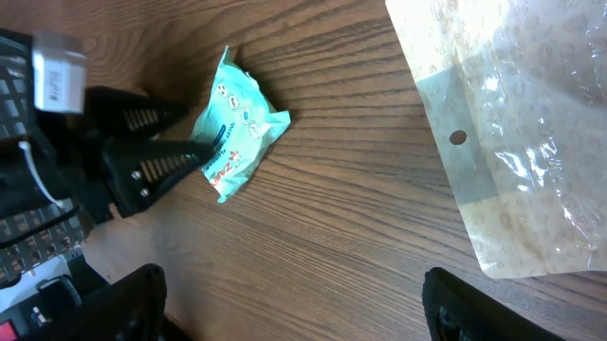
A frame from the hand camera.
[request] How far are the tips of the gripper jaws from the wipes packet at pixel <241, 124> (cm)? No need to be exact.
[reply] Looks like 17 cm.
